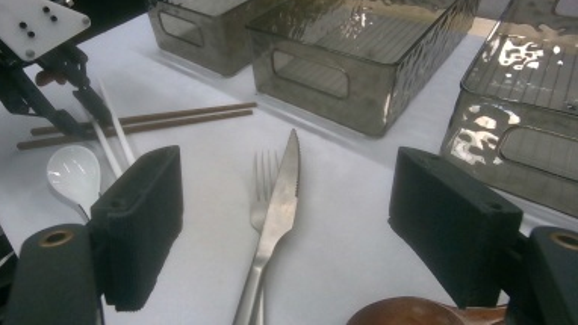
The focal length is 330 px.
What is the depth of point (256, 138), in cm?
31.5
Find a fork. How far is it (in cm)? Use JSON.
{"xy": [265, 162], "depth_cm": 29.2}
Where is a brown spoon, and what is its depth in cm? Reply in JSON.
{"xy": [398, 310], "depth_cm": 17.5}
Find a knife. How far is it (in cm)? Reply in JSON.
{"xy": [282, 206], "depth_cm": 23.6}
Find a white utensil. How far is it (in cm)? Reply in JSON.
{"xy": [73, 162], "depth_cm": 29.8}
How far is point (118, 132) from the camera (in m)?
0.337
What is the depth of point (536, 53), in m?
0.360
